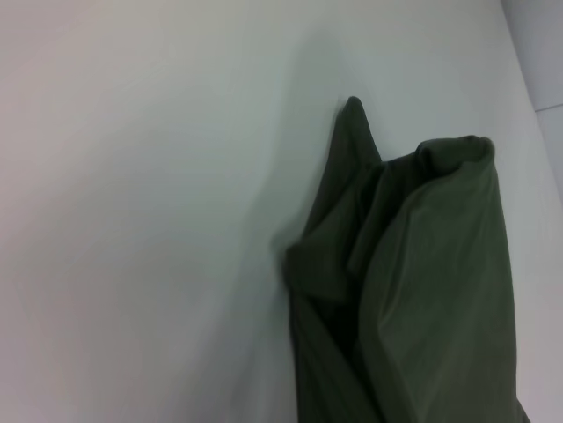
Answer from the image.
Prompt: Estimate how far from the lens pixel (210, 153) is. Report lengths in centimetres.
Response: 19.2 cm

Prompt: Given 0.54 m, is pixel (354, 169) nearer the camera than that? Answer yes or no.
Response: yes

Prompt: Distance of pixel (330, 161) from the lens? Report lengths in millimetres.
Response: 260 mm

